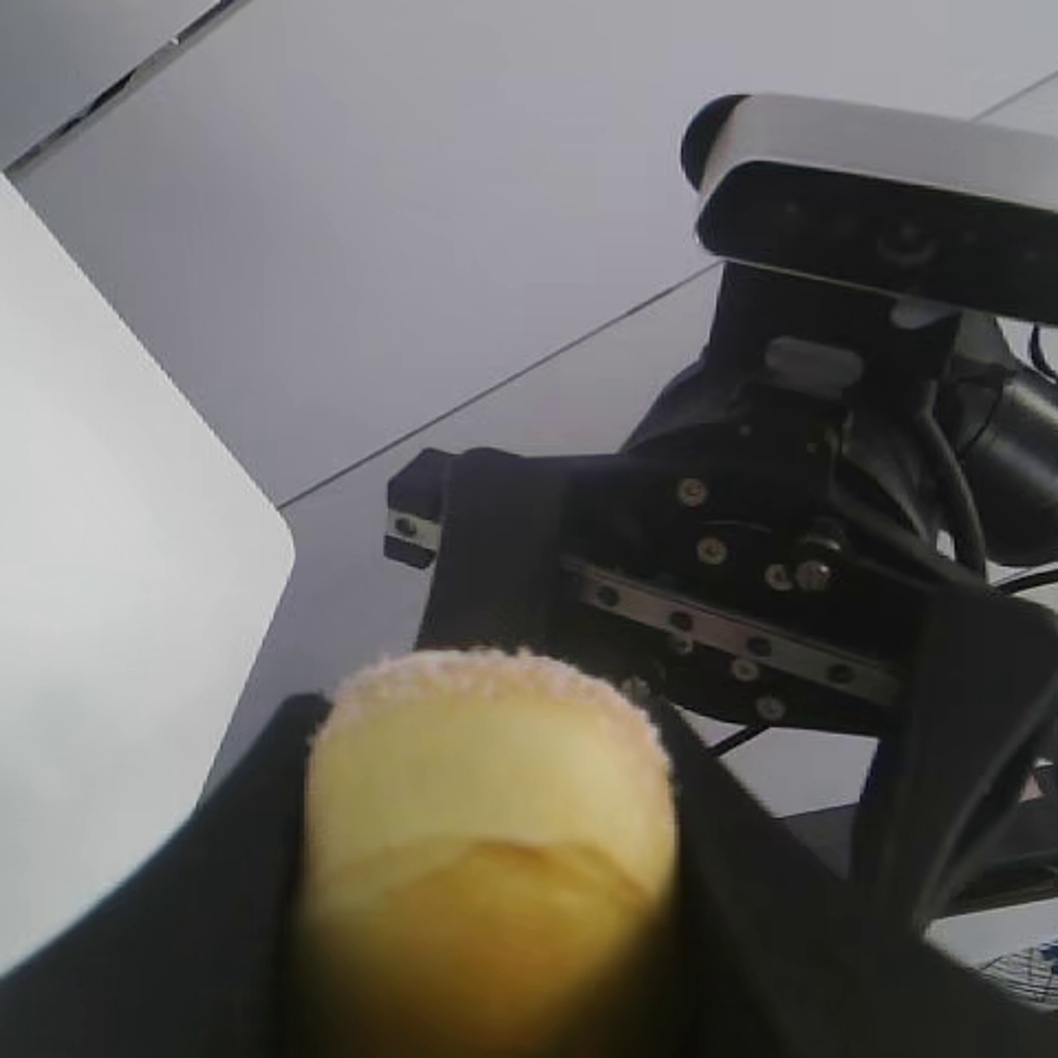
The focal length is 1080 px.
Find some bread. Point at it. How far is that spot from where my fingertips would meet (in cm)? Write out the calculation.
Where the fingertips would meet: pixel (476, 778), depth ≈ 12.0 cm
Bread: pixel (490, 865), depth ≈ 7.8 cm
Ahead = object depth − fingertip depth = 7.8 − 12.0 = -4.2 cm
Right of the fingertips ≈ 0.0 cm
Down from the fingertips ≈ -0.5 cm
Total distance = √(ahead² + right² + down²) = √((-4.2)² + 0.0² + (-0.5)²) = 4.2 cm
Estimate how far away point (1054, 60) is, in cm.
73.5
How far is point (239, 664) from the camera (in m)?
0.62
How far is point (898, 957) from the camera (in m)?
0.07
